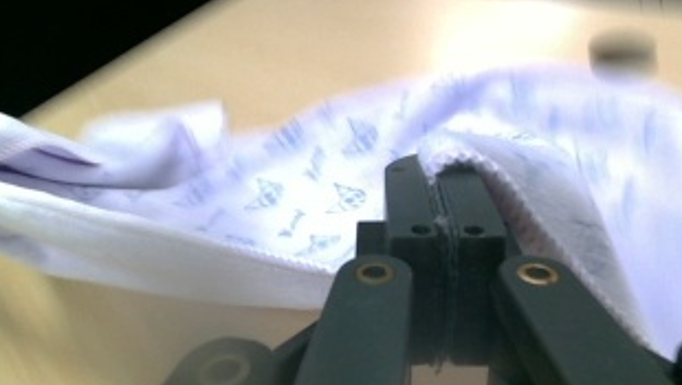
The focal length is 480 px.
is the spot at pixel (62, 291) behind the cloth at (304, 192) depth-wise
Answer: yes
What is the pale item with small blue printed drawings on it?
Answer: It is a piece of thin, light-colored cloth.
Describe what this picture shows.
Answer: A dark gripper is holding the edge of a pale, blue-printed cloth that lies on a light wood-colored surface, with a blurry dark object near the upper right.
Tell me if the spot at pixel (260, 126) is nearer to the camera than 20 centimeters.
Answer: no
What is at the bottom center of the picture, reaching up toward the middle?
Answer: It is a dark gripper with two jaws.
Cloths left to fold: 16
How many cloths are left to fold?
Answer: 16 cloths
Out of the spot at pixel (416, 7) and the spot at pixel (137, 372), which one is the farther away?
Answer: the spot at pixel (416, 7)
